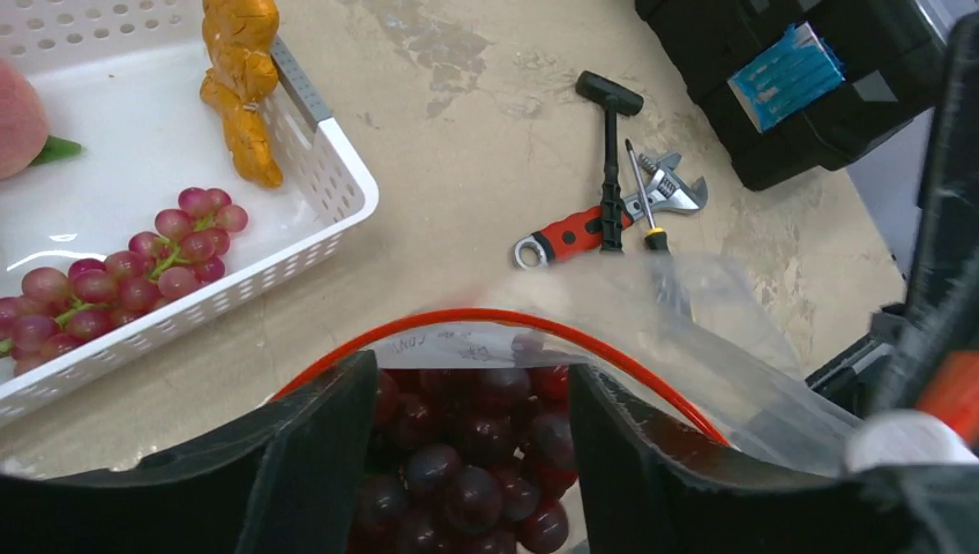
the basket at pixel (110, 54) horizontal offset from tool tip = left 0.250 m
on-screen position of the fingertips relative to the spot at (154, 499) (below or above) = above
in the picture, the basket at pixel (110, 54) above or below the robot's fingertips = above
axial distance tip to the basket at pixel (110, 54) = 0.250 m
